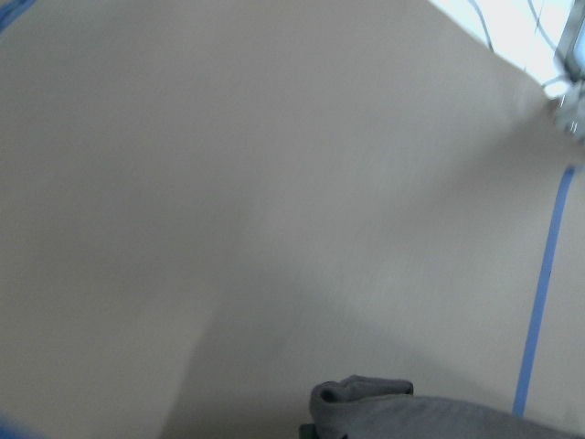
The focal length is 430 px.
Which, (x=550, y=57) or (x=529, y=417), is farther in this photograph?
(x=550, y=57)

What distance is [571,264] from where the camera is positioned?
34.9 centimetres

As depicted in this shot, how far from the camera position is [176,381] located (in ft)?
0.713

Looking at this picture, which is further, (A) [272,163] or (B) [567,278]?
(B) [567,278]

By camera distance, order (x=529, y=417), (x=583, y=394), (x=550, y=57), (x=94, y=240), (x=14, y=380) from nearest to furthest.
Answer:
(x=14, y=380)
(x=94, y=240)
(x=529, y=417)
(x=583, y=394)
(x=550, y=57)

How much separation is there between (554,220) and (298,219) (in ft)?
0.762

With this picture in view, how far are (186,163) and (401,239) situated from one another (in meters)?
0.151

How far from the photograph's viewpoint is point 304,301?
0.836ft

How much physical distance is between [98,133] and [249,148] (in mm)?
88

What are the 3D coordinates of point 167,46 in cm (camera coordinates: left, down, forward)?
(7.9, -11.1, 26.9)

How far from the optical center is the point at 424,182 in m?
0.316

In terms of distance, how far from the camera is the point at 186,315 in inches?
9.00

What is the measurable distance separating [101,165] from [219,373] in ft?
0.428

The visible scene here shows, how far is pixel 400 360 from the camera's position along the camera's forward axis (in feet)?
0.874

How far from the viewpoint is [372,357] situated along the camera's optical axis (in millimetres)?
260

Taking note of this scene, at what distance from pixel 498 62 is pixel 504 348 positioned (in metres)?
0.251

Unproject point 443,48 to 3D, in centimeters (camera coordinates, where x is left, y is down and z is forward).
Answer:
(-12.9, -14.9, 36.4)

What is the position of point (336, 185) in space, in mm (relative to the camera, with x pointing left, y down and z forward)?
(-30, -25, 287)

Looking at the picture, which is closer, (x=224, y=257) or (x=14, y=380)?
(x=14, y=380)

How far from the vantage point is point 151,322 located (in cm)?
22.1

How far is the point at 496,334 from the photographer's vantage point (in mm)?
300

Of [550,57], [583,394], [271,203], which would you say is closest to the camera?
[271,203]

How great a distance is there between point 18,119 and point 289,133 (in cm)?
15.5
